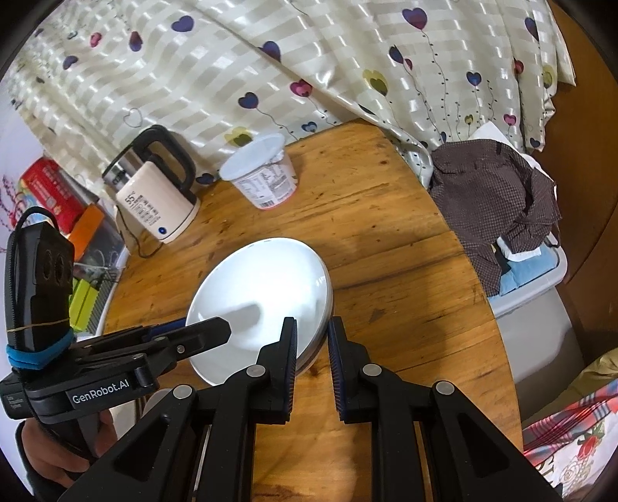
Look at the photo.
Which is at a greater distance from the camera, the spot at x=322, y=231 or the spot at x=183, y=237?
Options: the spot at x=183, y=237 | the spot at x=322, y=231
the spot at x=183, y=237
Which is at a greater distance from the camera, the spot at x=497, y=362 or the spot at x=202, y=96?
Options: the spot at x=202, y=96 | the spot at x=497, y=362
the spot at x=202, y=96
Which is at a greater distance from the camera, the spot at x=409, y=363 or the spot at x=132, y=303?
Options: the spot at x=132, y=303 | the spot at x=409, y=363
the spot at x=132, y=303
What distance is there between the spot at x=409, y=363 and the spot at x=132, y=303?
Options: 17 centimeters | 31 centimeters | 55 centimeters
55 centimeters
Depth reading at the spot at x=249, y=310?
Options: 5 centimeters | 9 centimeters | 36 centimeters | 18 centimeters
18 centimeters
What distance separates the spot at x=497, y=362 from the spot at x=322, y=231?
Options: 12 centimeters | 5 centimeters | 25 centimeters
25 centimeters
